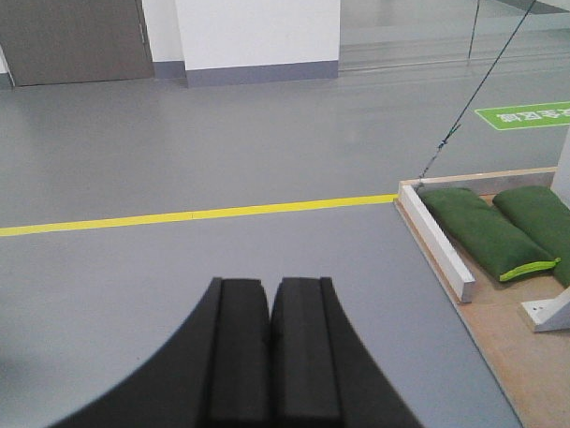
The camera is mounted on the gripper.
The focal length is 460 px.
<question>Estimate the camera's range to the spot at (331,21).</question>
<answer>2.72 metres.</answer>
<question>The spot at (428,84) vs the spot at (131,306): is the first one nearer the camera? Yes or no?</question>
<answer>No.</answer>
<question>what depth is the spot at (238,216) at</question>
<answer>1.68 metres.</answer>
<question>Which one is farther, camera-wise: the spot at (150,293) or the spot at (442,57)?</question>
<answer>The spot at (442,57).</answer>
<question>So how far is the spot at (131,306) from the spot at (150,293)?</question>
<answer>0.07 metres.</answer>
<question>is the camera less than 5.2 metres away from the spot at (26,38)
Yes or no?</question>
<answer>Yes.</answer>
